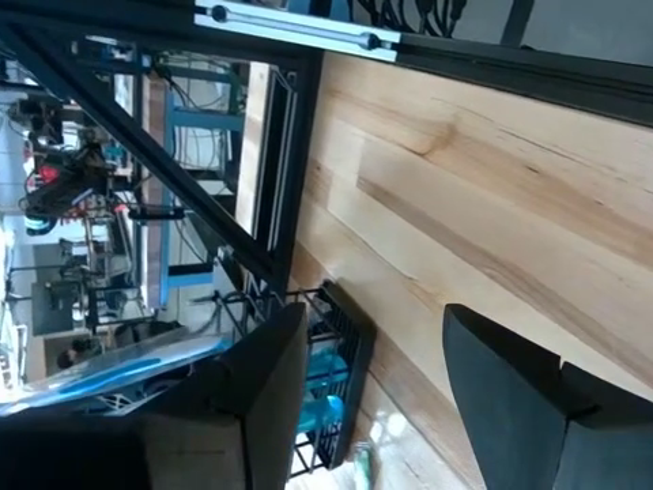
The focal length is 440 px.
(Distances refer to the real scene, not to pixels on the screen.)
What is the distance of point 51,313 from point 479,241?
3.509 metres

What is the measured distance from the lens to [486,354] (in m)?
0.079

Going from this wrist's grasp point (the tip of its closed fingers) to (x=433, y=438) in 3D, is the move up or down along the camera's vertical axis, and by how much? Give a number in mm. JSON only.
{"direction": "down", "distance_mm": 111}

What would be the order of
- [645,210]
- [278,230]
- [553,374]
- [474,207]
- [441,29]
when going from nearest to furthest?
[553,374] → [645,210] → [474,207] → [441,29] → [278,230]

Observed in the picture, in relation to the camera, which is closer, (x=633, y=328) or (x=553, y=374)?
(x=553, y=374)

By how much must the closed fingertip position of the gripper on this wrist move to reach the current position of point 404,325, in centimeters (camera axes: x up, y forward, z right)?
(-3.8, 20.3, 4.1)

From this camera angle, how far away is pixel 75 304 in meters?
3.159

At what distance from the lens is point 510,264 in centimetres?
22.9

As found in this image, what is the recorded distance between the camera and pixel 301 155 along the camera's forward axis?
1.371ft

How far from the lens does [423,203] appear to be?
286 mm

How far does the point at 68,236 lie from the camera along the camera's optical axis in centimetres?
312.1

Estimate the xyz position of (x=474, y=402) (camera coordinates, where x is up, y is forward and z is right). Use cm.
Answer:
(-3.1, 8.6, 3.0)

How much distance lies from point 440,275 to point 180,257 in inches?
54.92

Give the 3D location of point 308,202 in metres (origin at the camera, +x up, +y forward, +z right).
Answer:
(0.041, 0.428, -0.017)

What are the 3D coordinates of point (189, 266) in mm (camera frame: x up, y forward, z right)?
(-75, 1582, -483)

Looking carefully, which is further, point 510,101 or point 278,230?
point 278,230

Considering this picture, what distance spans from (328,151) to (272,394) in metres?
0.337

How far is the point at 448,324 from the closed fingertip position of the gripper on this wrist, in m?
0.016

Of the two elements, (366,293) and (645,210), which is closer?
(645,210)

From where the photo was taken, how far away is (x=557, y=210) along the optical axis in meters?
0.203

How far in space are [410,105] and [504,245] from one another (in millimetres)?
117

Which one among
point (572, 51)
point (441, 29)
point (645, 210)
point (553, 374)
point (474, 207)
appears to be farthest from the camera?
point (441, 29)

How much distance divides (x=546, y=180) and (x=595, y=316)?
0.067m

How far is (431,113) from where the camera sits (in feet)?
0.899

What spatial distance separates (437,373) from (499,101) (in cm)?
17.0

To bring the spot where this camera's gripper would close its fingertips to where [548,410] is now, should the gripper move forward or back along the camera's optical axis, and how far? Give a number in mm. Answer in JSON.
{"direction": "back", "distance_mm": 49}

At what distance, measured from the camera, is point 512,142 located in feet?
0.733
